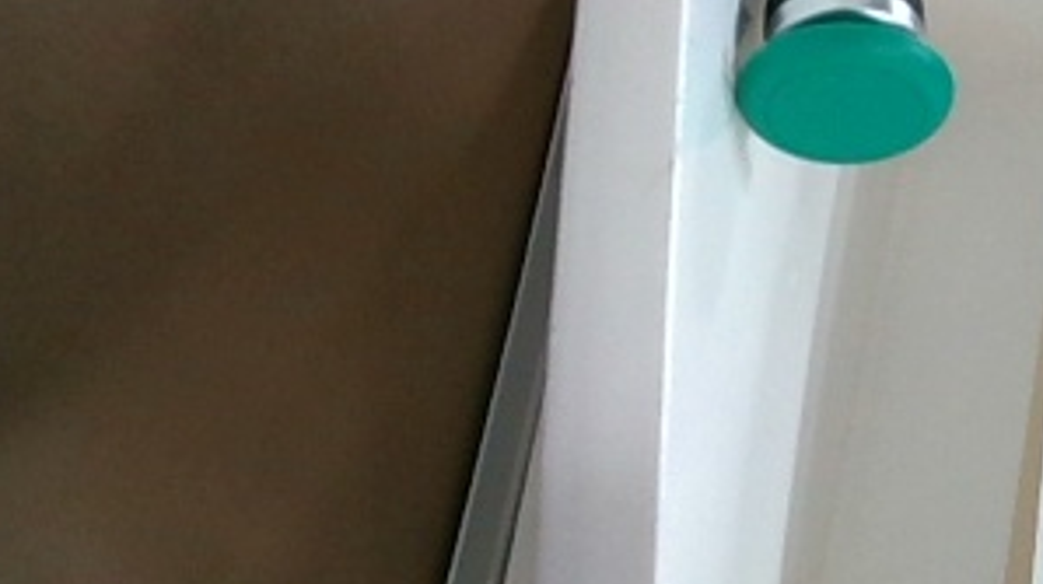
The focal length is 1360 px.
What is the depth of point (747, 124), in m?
0.244
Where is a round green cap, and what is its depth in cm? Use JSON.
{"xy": [841, 92], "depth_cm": 23.5}
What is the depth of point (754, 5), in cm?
24.9
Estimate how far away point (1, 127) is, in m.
0.195
